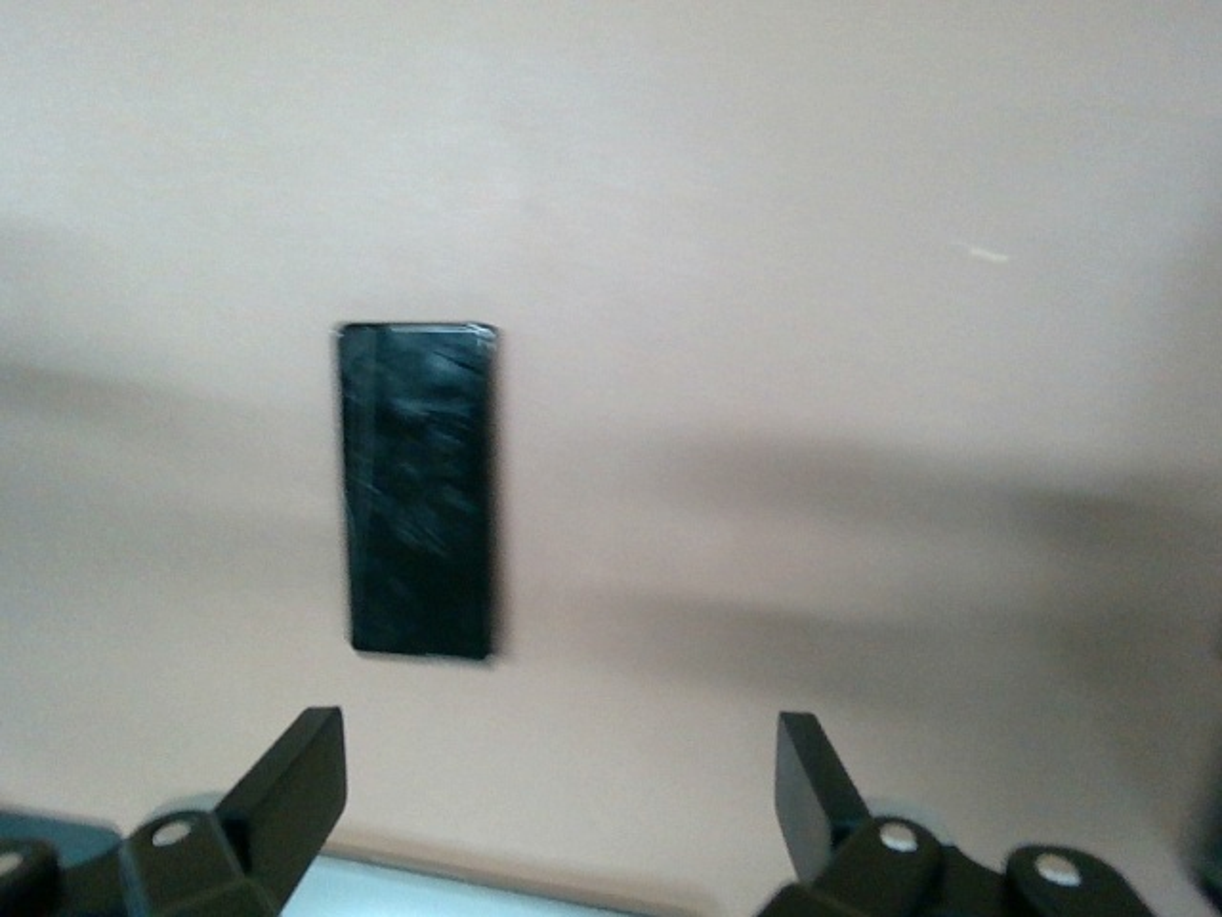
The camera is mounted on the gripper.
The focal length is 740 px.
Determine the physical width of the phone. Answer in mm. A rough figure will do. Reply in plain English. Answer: Approximately 71 mm.
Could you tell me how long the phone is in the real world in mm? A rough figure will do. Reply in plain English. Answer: It measures roughly 156 mm.
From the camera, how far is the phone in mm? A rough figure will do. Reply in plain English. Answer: It's roughly 330 mm from the lens.
